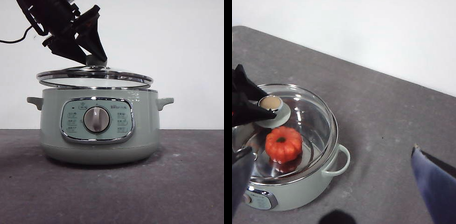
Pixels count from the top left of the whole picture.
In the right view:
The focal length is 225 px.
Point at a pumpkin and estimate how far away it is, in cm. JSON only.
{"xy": [283, 143], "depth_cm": 47.1}
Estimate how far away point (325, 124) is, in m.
0.509
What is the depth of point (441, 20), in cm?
64.3
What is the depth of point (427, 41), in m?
0.703
